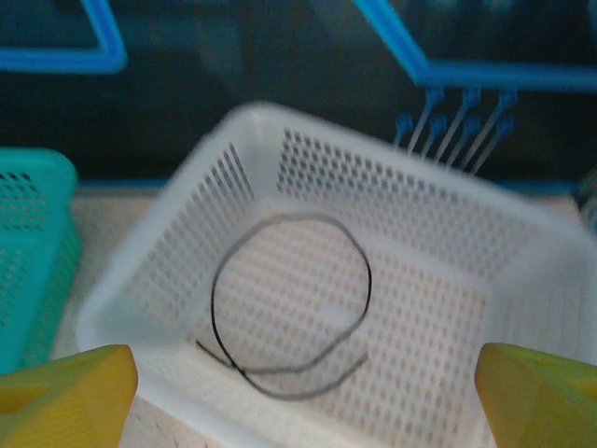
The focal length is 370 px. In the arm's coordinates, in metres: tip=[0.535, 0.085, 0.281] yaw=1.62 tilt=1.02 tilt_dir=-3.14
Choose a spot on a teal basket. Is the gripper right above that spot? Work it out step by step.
Teal basket: at (40, 243)
Where the gripper would land: (285, 423)
Offset right in the picture: about -0.188 m
Offset up in the picture: about 0.115 m
Picture right, in the arm's axes = (cos(yaw), sin(yaw)) = (cos(1.62), sin(1.62)) = (-0.049, 0.999)
Picture up, in the arm's axes = (-sin(yaw), cos(yaw)) = (-0.999, -0.049)
Move = offset right * picture right + offset up * picture up = -0.188 * (-0.049, 0.999) + 0.115 * (-0.999, -0.049) = (-0.106, -0.193) m
Goal = tip + move = (0.535, 0.085) + (-0.106, -0.193) = (0.429, -0.108) m
Length of the move = sqrt((-0.106)^2 + (-0.193)^2) = 0.220 m
Lined up (within 0.02 m)? 0.220 >= 0.02, so no
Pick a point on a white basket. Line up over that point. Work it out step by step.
White basket: at (473, 266)
Where the gripper would land: (285, 423)
Offset right in the picture: about 0.190 m
Offset up in the picture: about 0.143 m
Picture right, in the arm's axes = (cos(yaw), sin(yaw)) = (cos(1.62), sin(1.62)) = (-0.049, 0.999)
Picture up, in the arm's axes = (-sin(yaw), cos(yaw)) = (-0.999, -0.049)
Move = offset right * picture right + offset up * picture up = 0.190 * (-0.049, 0.999) + 0.143 * (-0.999, -0.049) = (-0.152, 0.183) m
Goal = tip + move = (0.535, 0.085) + (-0.152, 0.183) = (0.383, 0.268) m
Length of the move = sqrt((-0.152)^2 + 0.183^2) = 0.238 m
Lined up already (within 0.02 m)? 0.238 >= 0.02, so no
